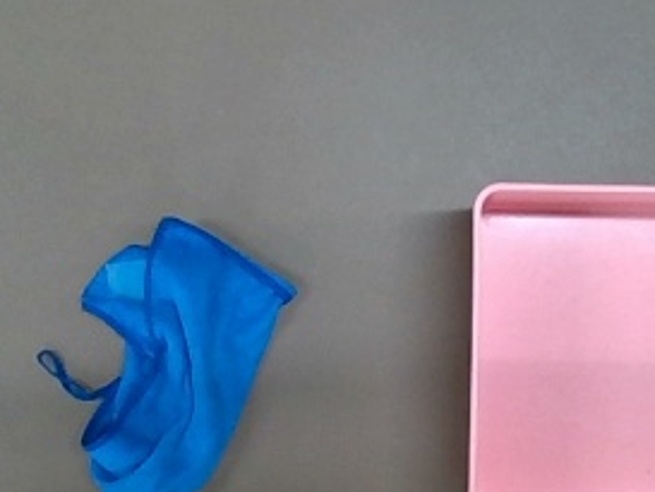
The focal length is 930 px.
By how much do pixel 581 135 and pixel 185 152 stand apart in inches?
10.33

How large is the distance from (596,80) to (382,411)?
262mm

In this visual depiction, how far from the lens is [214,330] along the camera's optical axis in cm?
62.4

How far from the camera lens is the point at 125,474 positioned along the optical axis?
2.034ft

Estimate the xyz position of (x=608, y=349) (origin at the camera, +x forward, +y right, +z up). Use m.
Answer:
(0.614, 0.190, -0.070)

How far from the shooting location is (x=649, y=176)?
2.010 ft

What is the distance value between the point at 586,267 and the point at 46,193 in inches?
14.39

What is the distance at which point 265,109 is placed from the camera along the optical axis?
25.03 inches

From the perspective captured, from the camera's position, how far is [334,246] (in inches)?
24.93

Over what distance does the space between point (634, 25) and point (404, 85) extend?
15.4 cm

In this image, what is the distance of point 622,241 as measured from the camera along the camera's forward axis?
2.012 feet

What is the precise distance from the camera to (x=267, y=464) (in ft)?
2.097

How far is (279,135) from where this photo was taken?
63.5 cm

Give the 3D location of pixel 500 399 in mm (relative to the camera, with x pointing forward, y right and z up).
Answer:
(622, 118, -105)

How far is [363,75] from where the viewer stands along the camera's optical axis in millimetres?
630

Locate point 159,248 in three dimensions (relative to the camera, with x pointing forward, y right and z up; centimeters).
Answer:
(62.3, -10.9, -0.3)

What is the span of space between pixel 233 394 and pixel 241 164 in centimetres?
15.4

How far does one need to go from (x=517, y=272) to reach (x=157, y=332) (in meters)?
0.243
